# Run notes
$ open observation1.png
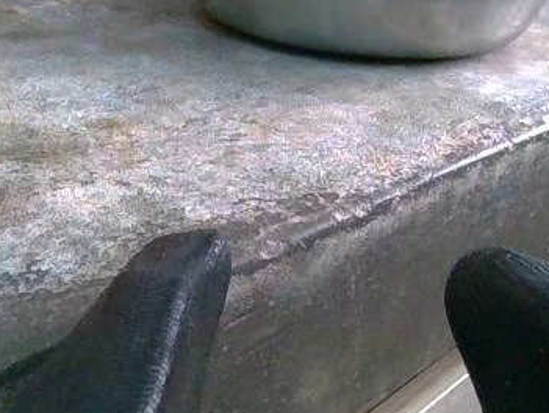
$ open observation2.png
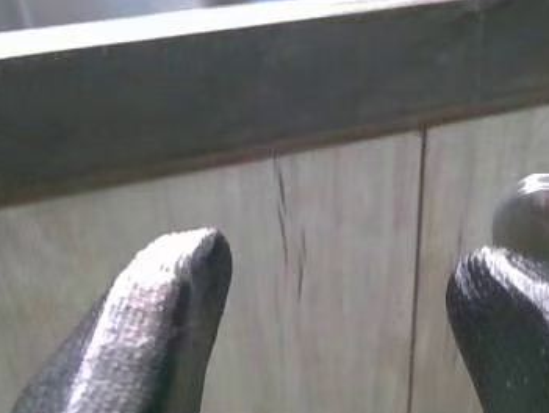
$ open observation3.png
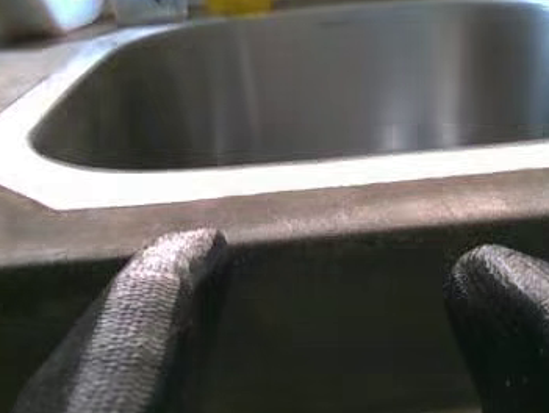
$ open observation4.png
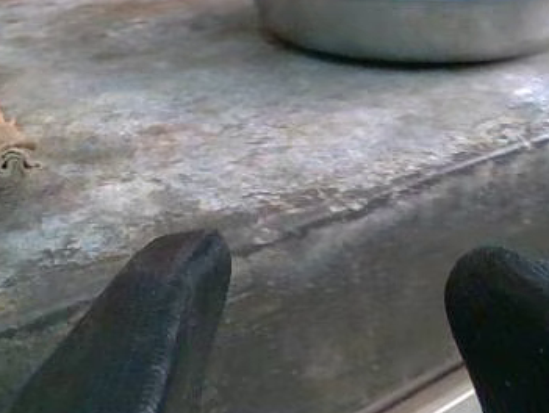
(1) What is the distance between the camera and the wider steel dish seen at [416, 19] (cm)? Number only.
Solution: 22.2
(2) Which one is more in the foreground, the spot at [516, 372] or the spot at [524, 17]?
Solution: spot at [516, 372]
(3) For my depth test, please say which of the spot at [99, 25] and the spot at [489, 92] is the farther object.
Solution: spot at [99, 25]
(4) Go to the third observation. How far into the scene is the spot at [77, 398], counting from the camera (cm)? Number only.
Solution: 6.0
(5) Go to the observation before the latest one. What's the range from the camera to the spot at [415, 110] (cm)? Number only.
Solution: 68.1
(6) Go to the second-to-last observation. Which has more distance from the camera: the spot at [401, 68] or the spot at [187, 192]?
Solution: spot at [401, 68]
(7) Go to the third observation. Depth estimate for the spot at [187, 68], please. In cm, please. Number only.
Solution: 62.2
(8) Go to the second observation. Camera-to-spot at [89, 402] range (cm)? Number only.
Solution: 6.1
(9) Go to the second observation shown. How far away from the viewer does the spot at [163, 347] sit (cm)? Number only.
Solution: 6.8
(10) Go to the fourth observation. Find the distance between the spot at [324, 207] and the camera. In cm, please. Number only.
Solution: 15.8
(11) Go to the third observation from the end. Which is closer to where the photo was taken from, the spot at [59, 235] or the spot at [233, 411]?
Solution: spot at [59, 235]
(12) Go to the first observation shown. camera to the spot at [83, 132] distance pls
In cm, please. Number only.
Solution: 16.5
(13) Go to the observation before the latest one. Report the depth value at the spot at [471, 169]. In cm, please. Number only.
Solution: 22.2
